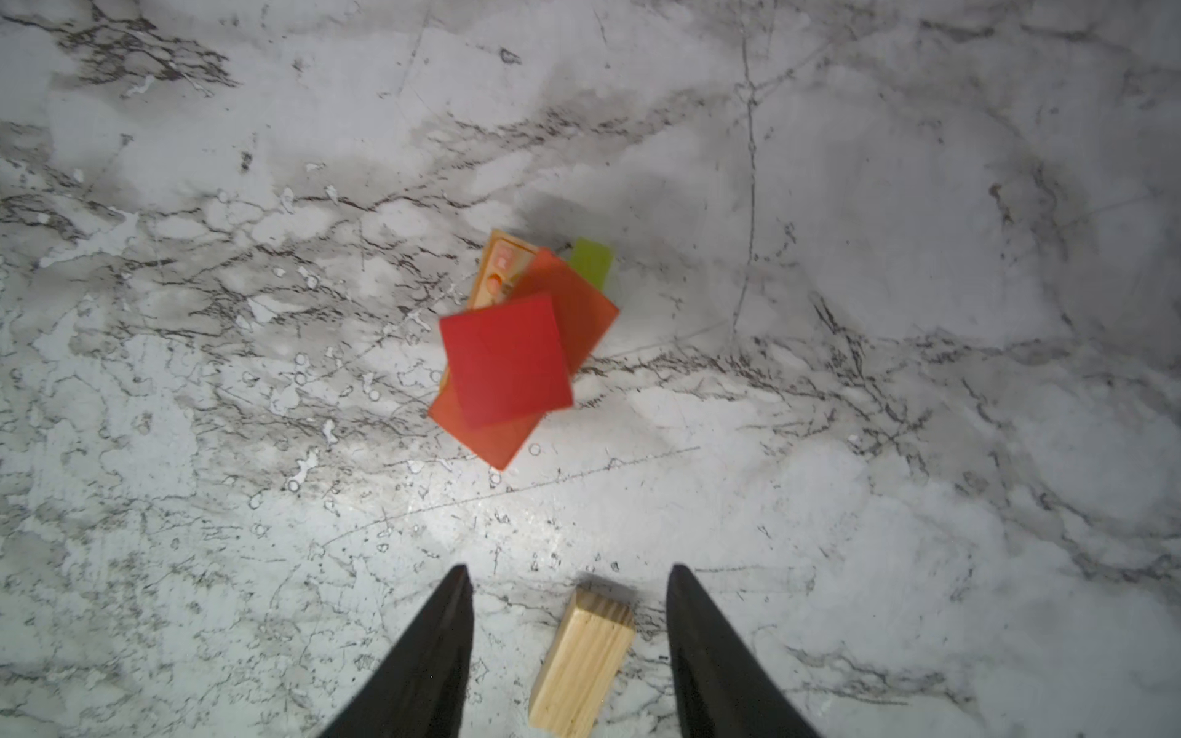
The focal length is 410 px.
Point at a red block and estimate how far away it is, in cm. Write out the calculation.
Position in the image: (502, 342)
Endpoints: (450, 374), (562, 348)
Apparent span = sqrt((562 - 450)**2 + (374 - 348)**2) = 115 px
Actual span ~ 2.9 cm
Distance = focal length * actual span / apparent span = 410 * 2.9 / 115 = 10.3 cm
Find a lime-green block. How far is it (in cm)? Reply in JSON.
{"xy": [592, 257], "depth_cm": 14.8}
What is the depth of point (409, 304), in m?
0.179
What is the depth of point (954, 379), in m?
0.185
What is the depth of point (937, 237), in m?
0.177
